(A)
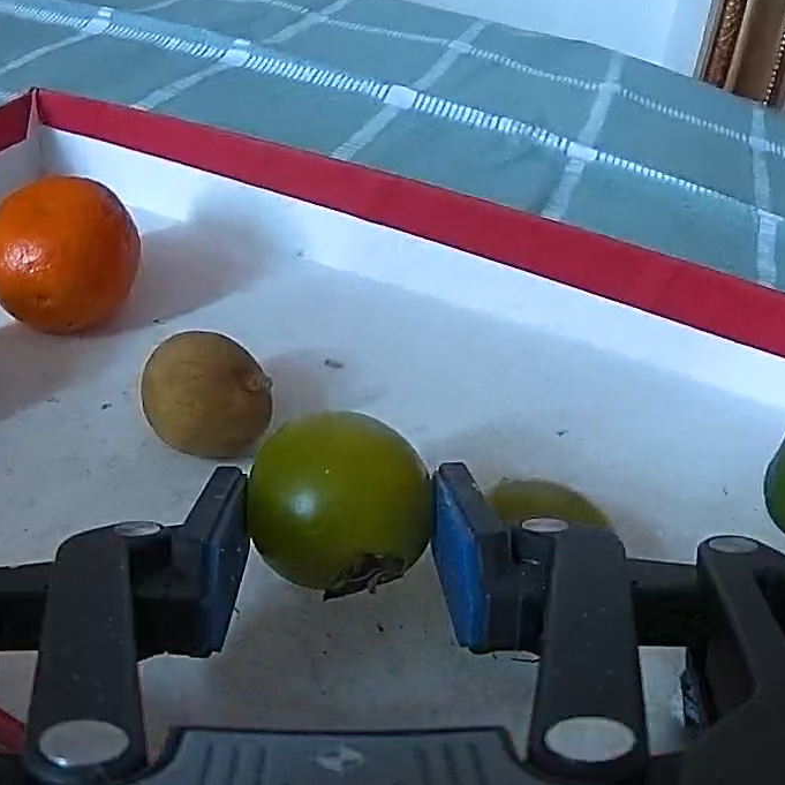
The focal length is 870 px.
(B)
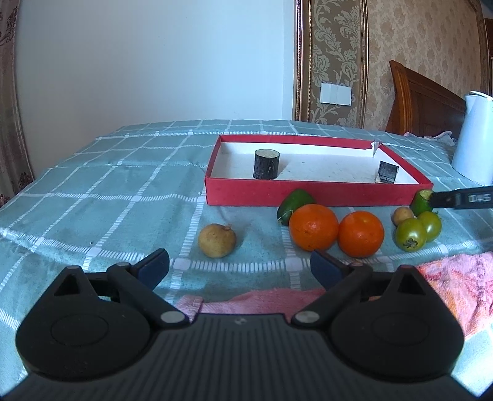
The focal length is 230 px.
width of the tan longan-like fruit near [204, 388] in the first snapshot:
3 cm
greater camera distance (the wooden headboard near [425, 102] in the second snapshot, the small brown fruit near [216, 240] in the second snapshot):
The wooden headboard
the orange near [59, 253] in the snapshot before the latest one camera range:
21 cm
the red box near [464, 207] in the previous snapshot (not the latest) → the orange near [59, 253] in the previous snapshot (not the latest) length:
12 cm
